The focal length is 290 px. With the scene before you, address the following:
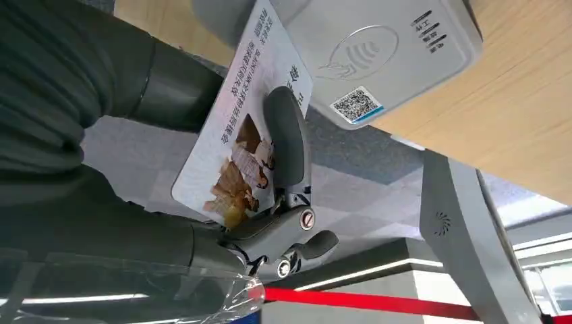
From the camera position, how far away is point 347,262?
12.324 feet

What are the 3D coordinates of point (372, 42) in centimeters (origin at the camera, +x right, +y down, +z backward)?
(3.9, -5.5, -13.3)

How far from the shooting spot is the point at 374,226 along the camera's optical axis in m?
2.794

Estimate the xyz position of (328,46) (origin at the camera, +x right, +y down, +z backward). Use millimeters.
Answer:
(19, -54, -135)

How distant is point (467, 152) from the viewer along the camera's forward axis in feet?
0.879

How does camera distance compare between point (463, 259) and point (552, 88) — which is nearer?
point (552, 88)

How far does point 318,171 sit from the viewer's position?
1.838 meters

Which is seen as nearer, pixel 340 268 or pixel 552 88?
pixel 552 88

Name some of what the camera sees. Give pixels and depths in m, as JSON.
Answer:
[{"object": "card reader", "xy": [378, 50], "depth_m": 0.136}]

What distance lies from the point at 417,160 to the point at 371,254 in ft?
6.677

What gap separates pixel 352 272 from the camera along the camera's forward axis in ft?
11.913

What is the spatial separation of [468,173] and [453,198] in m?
0.209

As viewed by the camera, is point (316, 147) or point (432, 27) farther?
point (316, 147)

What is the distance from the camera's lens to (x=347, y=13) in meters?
0.121

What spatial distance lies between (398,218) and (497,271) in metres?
1.622

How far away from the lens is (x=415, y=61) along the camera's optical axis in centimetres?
14.1

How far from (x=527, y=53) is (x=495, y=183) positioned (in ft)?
7.817

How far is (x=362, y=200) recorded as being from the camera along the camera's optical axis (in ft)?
7.412
